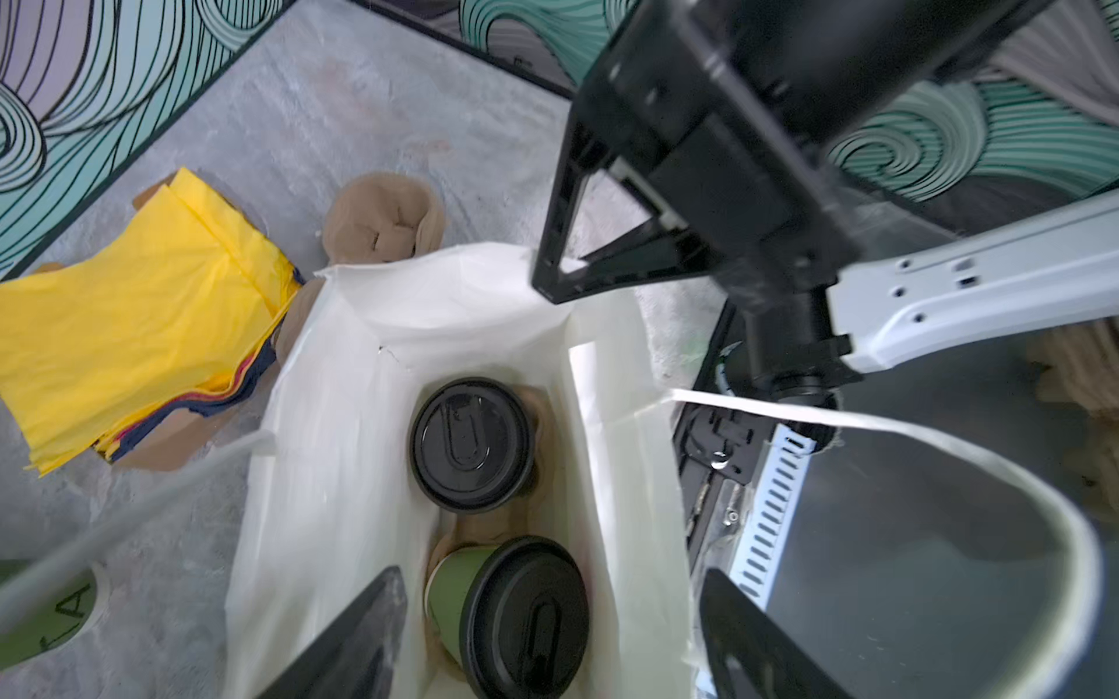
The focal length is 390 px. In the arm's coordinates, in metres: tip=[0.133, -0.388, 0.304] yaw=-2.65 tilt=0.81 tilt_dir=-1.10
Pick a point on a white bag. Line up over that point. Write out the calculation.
White bag: at (339, 423)
Where the gripper would land: (545, 524)
Gap right in the image ≈ -0.094 m
Gap up in the image ≈ 0.048 m
Image right, in the arm's axes = (cos(yaw), sin(yaw)) = (cos(-2.65), sin(-2.65)) = (-0.882, -0.472)
Image up, in the arm's axes = (-sin(yaw), cos(yaw)) = (0.472, -0.882)
Move = gap right × image right + gap up × image up = -0.094 × (-0.882, -0.472) + 0.048 × (0.472, -0.882) = (0.106, 0.002) m
New position = tip + move = (0.133, -0.388) + (0.106, 0.002) = (0.239, -0.386) m
Length of the move = √(0.106² + 0.002²) = 0.106 m
Lined up already (within 0.02 m)? 0.106 ≥ 0.02, so no
